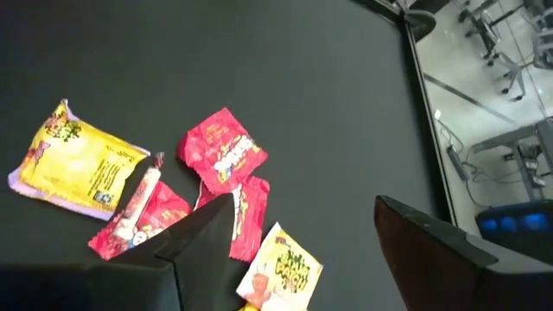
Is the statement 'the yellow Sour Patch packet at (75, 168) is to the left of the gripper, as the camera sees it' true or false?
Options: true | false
true
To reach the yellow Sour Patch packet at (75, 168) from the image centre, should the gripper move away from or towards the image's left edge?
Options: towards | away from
towards
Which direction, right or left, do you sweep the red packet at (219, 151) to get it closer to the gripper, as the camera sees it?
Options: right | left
right
